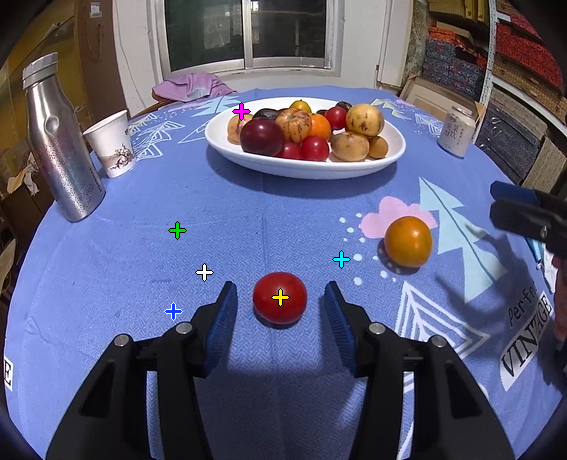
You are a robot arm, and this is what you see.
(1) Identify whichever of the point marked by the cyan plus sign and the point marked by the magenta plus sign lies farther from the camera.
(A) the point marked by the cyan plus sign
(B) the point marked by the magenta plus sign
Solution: B
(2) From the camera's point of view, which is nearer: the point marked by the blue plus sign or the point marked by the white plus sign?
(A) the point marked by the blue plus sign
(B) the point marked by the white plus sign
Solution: A
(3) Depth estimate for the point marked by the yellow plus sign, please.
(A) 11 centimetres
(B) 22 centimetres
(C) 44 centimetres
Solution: A
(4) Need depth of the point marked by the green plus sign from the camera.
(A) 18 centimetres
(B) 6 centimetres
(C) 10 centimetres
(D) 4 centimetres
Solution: A
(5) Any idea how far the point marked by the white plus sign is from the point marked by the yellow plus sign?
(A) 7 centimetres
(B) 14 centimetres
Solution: A
